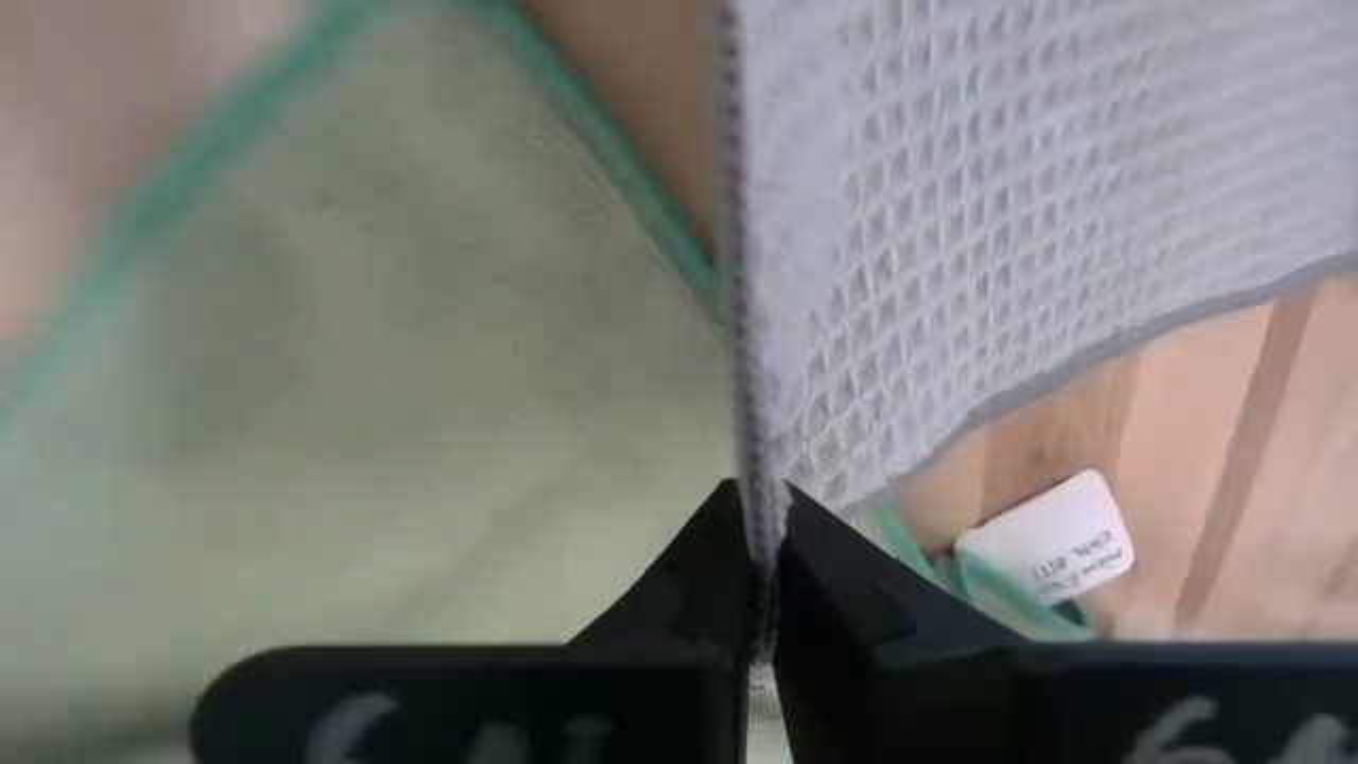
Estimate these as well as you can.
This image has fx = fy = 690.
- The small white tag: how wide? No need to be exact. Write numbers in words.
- Forty millimetres
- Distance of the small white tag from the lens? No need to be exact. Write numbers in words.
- Two hundred eight millimetres
